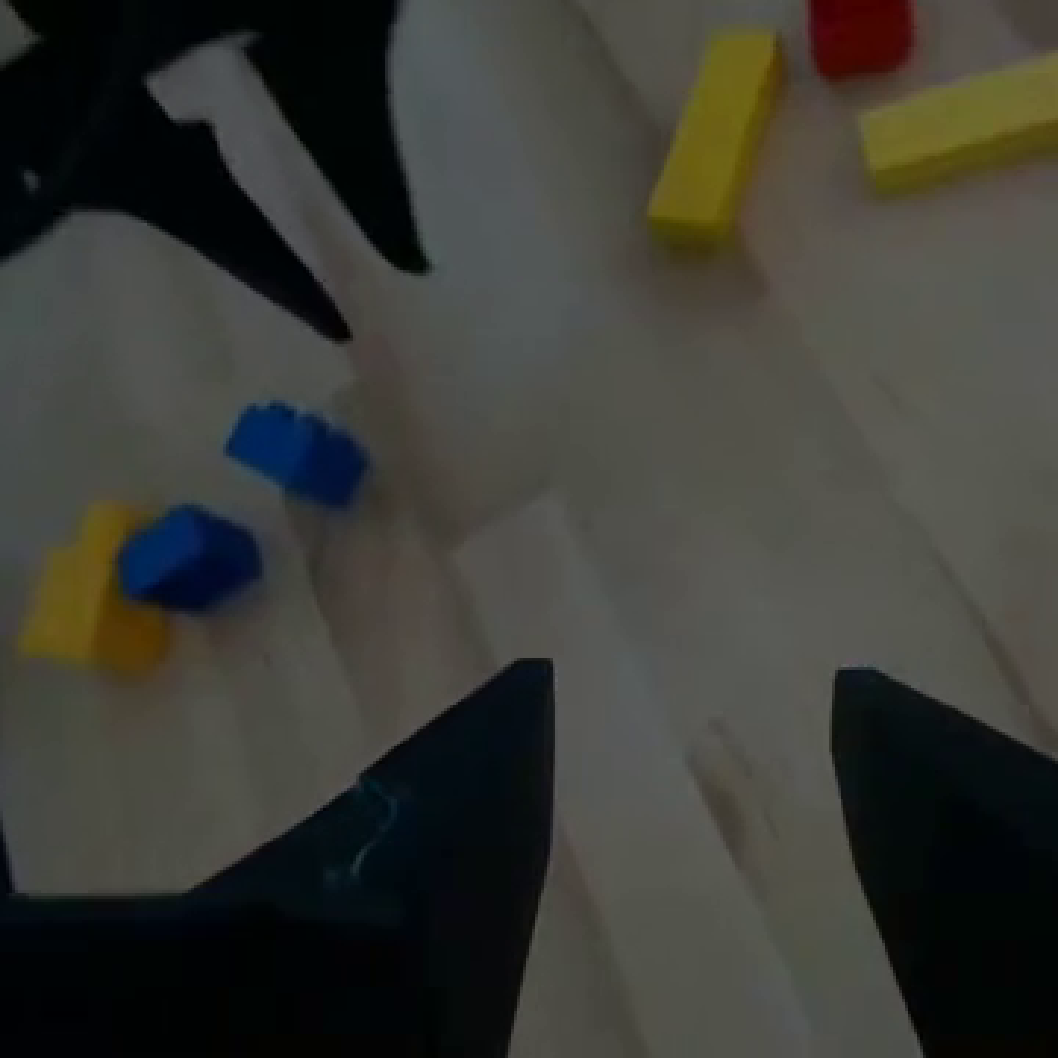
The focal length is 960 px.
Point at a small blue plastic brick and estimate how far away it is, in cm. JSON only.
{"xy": [189, 556], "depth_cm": 31.4}
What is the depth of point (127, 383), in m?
0.388
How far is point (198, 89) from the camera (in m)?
0.422
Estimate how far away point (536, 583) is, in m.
0.306
